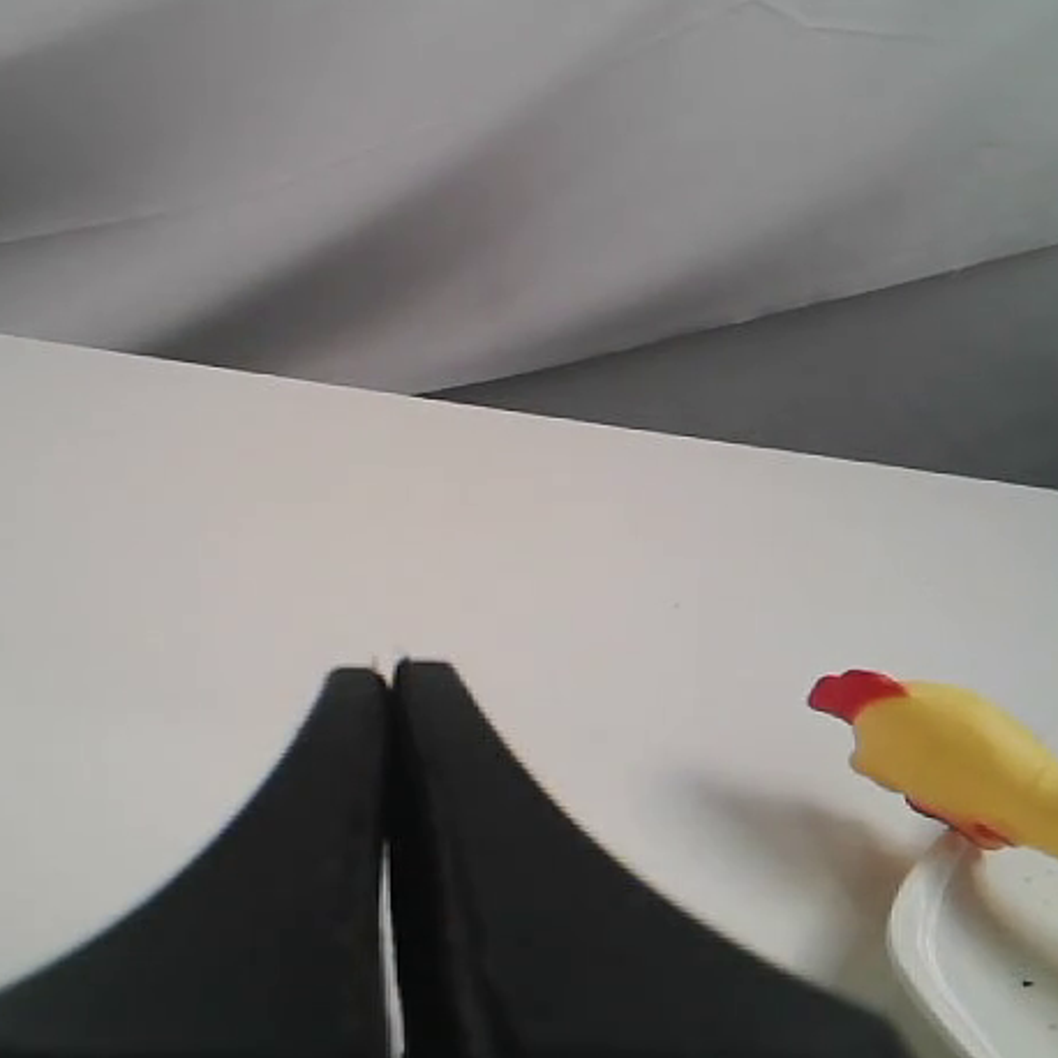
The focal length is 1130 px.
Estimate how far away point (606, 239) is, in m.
0.821
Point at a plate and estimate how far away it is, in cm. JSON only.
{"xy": [1003, 939], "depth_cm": 36.2}
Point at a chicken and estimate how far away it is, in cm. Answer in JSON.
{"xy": [969, 765], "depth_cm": 35.9}
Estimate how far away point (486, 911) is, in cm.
6.9
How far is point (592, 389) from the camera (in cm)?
90.8
